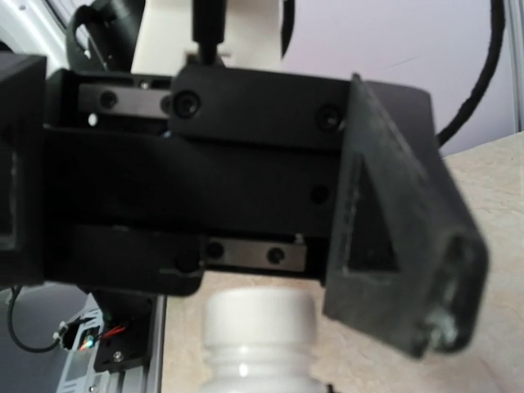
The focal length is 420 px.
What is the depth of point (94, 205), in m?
0.12
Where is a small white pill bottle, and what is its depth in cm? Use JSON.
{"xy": [258, 327], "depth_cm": 7.8}
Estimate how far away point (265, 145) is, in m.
0.11
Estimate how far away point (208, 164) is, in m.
0.12
